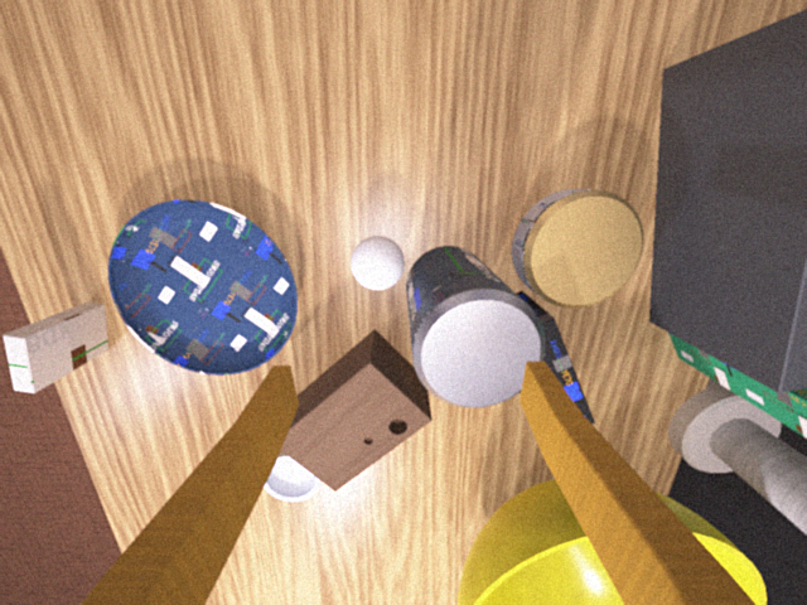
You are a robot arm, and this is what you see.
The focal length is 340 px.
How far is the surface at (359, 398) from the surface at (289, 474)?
0.16 meters

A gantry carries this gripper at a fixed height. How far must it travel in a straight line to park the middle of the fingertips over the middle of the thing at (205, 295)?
0.15 meters

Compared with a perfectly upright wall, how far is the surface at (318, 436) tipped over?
90 deg

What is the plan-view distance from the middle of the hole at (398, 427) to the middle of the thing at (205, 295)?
0.17 meters

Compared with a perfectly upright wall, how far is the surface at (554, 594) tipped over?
49 deg

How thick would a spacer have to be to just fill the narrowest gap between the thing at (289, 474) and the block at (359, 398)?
0.03 meters

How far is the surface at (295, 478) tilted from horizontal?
0 deg

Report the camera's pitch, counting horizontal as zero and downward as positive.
70 deg

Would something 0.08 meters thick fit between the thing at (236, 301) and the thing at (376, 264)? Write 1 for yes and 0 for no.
0

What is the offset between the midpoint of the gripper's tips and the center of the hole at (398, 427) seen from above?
0.10 meters

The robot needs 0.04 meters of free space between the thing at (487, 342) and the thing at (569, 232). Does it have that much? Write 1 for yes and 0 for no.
0

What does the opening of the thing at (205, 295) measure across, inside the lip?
0.14 meters

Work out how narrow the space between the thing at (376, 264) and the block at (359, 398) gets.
0.04 meters

